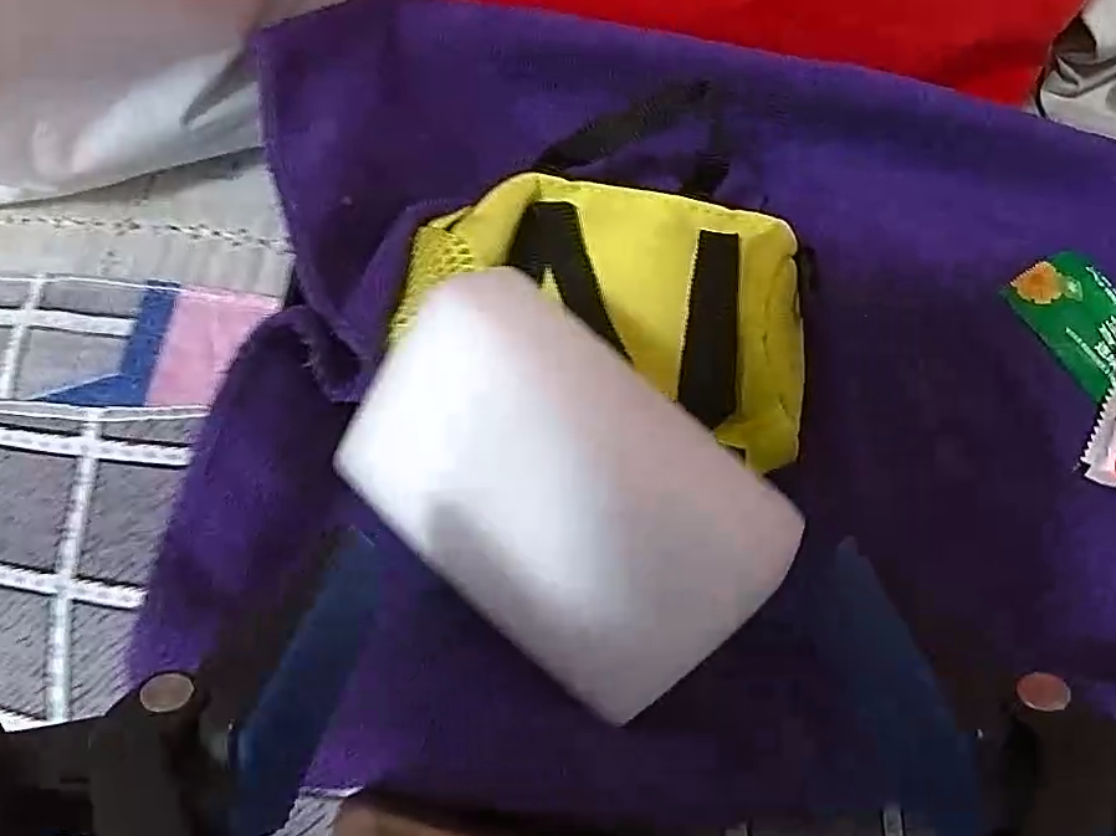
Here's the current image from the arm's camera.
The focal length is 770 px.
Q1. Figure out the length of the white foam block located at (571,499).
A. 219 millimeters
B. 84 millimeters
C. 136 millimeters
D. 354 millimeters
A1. B. 84 millimeters

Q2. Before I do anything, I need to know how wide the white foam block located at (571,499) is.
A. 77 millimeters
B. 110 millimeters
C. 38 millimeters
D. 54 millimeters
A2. D. 54 millimeters

